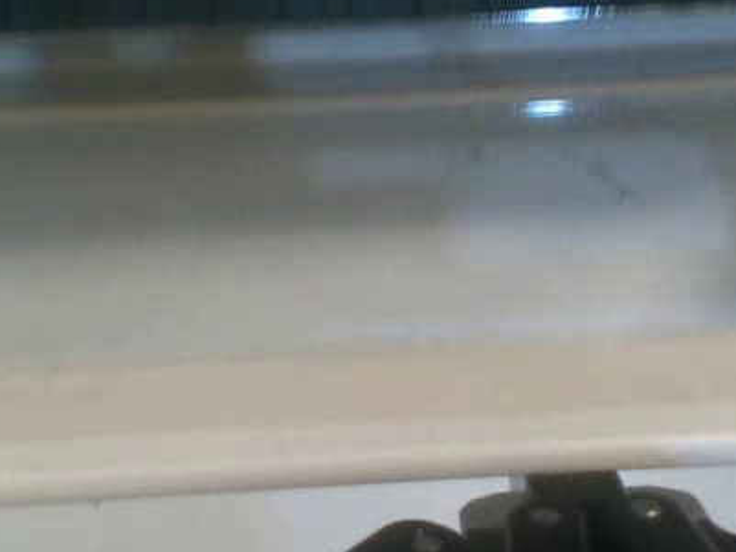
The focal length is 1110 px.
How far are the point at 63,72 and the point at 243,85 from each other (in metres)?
0.063

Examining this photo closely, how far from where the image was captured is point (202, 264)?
38.9 centimetres

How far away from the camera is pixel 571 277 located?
0.393m

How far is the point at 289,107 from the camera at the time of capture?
410 mm

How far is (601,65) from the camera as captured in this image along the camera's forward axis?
1.336 ft

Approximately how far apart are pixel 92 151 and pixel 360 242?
103 mm

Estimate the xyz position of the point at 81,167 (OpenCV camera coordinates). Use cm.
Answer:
(-10.3, -3.9, 40.0)

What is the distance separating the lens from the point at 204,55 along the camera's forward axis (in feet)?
1.308

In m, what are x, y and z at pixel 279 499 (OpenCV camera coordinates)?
(-0.029, 0.075, 0.368)

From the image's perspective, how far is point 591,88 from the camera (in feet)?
1.355

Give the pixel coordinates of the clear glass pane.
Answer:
(318, 239)

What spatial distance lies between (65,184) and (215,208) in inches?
2.14

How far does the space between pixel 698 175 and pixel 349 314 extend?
0.139 m

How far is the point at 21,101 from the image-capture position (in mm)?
401

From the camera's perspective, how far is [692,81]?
412mm
